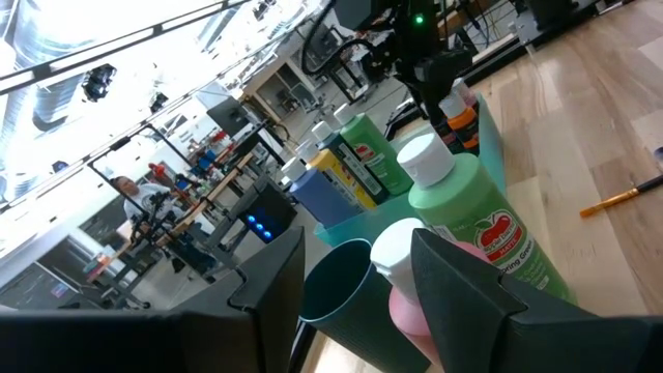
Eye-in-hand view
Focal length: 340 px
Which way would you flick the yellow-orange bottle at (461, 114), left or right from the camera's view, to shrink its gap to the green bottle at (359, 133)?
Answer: left
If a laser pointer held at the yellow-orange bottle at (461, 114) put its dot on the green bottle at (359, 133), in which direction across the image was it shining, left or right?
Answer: left
